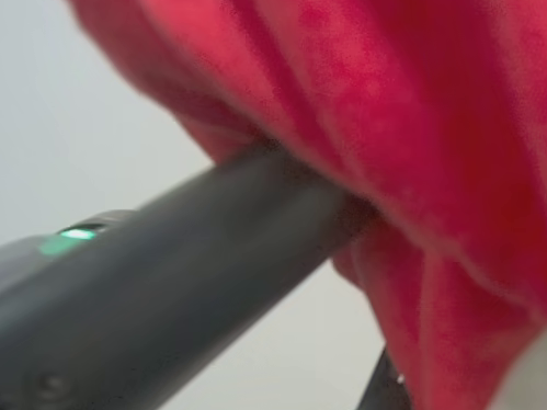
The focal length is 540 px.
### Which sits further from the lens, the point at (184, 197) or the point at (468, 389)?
point at (184, 197)

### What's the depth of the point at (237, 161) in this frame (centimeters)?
8.7

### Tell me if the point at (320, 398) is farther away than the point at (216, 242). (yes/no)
Yes

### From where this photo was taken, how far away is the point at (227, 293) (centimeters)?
8.2

